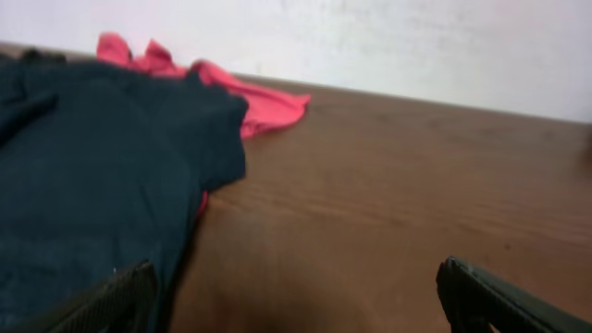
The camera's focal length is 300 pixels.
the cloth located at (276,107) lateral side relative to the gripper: left
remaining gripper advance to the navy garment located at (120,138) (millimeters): 183
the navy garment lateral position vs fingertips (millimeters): 161 left
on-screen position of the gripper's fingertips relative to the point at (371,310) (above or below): above
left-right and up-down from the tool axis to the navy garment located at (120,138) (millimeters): 161 left, 23 down
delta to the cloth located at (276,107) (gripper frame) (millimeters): 36 left, 54 down, 403 forward
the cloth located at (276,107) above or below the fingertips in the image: above
